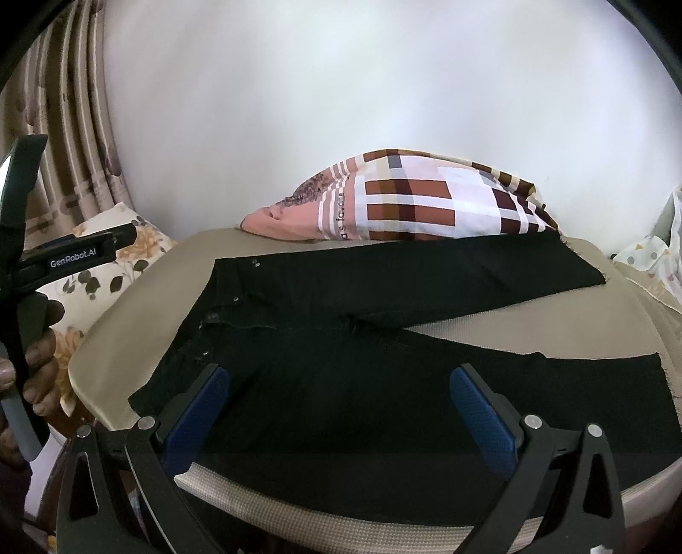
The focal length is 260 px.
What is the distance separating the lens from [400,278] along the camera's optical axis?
0.40 m

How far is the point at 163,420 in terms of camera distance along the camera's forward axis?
0.07 metres

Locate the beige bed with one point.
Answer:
(576, 337)

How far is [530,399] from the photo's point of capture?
206 millimetres

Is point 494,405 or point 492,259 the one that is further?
point 492,259

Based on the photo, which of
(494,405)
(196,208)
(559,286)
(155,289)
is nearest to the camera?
(494,405)

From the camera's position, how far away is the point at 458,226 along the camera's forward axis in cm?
46.0

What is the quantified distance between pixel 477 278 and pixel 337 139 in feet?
1.58

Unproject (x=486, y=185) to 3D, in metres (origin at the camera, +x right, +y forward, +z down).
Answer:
(0.316, 0.472, -0.225)

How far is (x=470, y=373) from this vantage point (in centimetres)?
9.7

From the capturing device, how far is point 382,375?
262 mm

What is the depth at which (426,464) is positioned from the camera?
0.18 m

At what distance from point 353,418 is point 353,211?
375 mm

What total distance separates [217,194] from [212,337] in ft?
2.06

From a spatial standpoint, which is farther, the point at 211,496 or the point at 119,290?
the point at 119,290

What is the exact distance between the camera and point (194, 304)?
422 millimetres

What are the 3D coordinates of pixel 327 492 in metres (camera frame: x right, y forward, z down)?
(-0.011, 0.175, 0.172)

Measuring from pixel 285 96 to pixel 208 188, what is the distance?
410 mm
